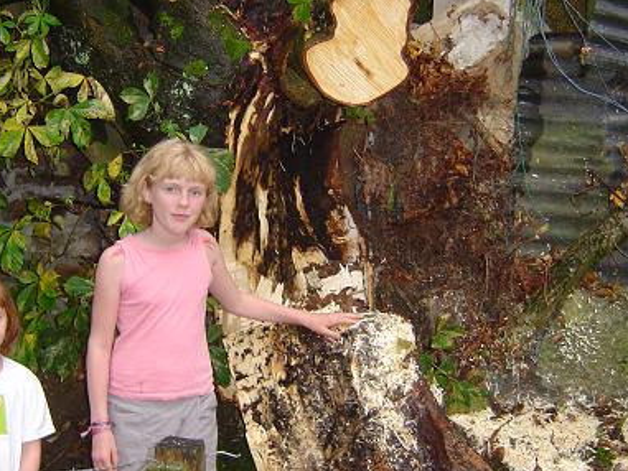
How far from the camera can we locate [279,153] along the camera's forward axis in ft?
13.2

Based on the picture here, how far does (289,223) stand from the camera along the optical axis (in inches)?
158

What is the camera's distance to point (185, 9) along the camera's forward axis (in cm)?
396

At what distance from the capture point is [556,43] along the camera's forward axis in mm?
5659

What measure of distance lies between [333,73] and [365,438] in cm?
128

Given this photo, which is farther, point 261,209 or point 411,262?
point 411,262

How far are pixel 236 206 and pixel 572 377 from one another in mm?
1935

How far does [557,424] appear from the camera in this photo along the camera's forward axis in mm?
4648

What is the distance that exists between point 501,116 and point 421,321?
3.66 feet

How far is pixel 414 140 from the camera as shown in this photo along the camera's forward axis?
16.7 feet

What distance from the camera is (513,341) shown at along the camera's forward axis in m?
5.03

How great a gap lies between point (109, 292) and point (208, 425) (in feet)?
1.81

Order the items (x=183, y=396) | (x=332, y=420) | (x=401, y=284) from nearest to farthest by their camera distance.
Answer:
(x=183, y=396), (x=332, y=420), (x=401, y=284)

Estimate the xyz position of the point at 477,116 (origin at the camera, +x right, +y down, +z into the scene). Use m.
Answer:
(0.80, -0.58, 5.19)

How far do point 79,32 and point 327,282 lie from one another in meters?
1.32

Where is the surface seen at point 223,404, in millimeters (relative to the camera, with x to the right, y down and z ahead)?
(-366, 681, 4256)

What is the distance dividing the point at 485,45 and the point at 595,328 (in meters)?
1.48

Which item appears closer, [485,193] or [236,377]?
[236,377]

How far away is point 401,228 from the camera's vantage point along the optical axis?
5028 mm

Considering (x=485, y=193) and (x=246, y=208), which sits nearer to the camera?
(x=246, y=208)

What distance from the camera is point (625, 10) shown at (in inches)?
220

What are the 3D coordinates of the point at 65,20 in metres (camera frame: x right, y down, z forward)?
(-0.93, -0.81, 3.96)

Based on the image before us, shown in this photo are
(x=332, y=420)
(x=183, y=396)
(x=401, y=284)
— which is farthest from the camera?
(x=401, y=284)
